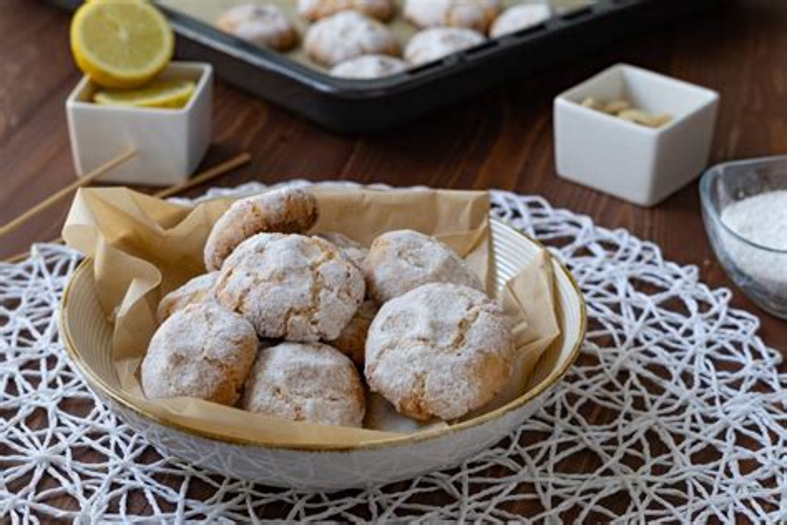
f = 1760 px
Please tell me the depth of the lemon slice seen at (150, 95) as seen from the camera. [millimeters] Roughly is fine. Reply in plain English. From the lens, the lemon slice seen at (150, 95) is about 894 millimetres away.
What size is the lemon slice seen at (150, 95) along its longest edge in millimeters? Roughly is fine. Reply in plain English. The longest side of the lemon slice seen at (150, 95) is approximately 51 millimetres.
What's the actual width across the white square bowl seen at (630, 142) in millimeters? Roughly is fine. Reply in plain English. From the image, the width of the white square bowl seen at (630, 142) is estimated at 69 millimetres.
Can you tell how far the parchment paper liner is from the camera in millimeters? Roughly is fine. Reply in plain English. Measured from the camera, the parchment paper liner is 734 millimetres away.
